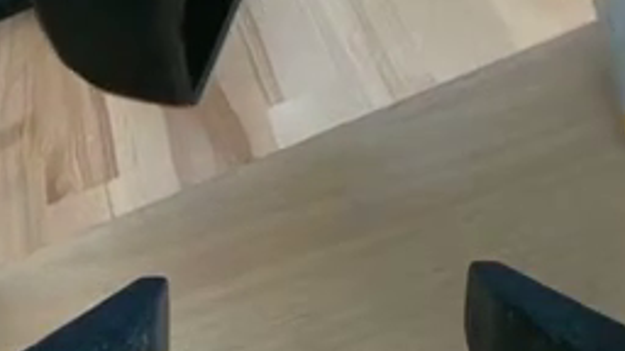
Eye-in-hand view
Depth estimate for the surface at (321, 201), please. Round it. 21 centimeters
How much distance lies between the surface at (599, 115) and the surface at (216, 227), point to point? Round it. 10 centimeters
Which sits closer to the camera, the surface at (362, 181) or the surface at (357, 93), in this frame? the surface at (362, 181)
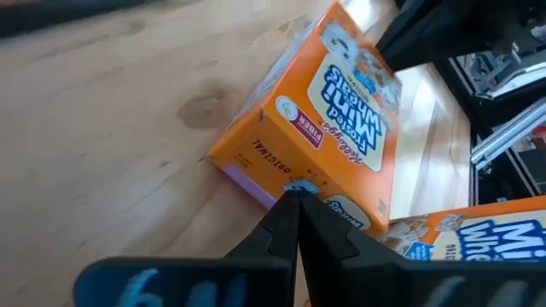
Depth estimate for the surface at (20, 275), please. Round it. 8 centimeters
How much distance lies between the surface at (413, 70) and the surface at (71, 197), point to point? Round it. 38 centimeters
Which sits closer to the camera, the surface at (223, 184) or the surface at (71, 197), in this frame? the surface at (71, 197)
